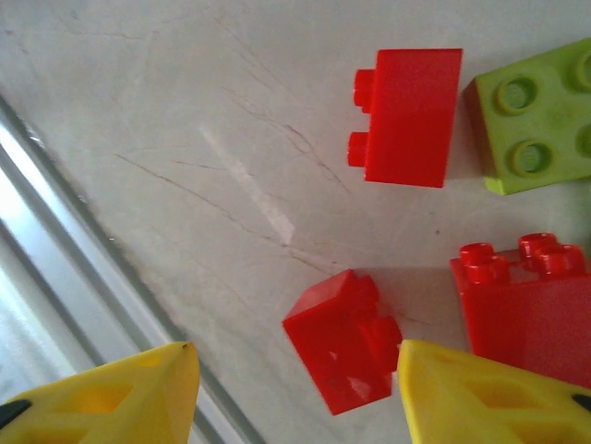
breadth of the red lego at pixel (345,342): 32 millimeters.
